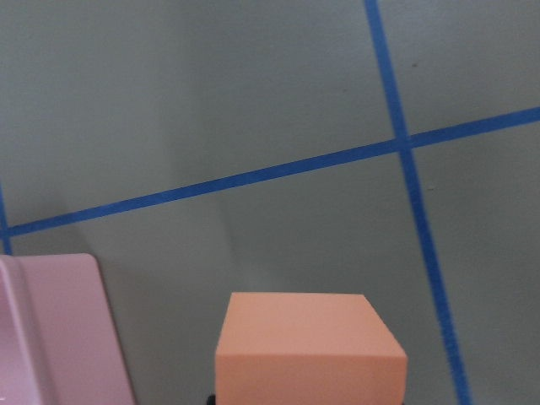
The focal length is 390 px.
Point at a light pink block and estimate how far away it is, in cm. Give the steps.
Location: (293, 349)
Endpoints: (217, 348), (402, 348)
Apparent span = 402 - 217 = 185 px
True span: about 5.4 cm
Depth = focal length * true span / apparent span = 390 * 5.4 / 185 = 11.4 cm
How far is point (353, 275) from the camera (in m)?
0.30
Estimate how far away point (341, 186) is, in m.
0.31
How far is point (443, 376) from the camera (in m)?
0.29
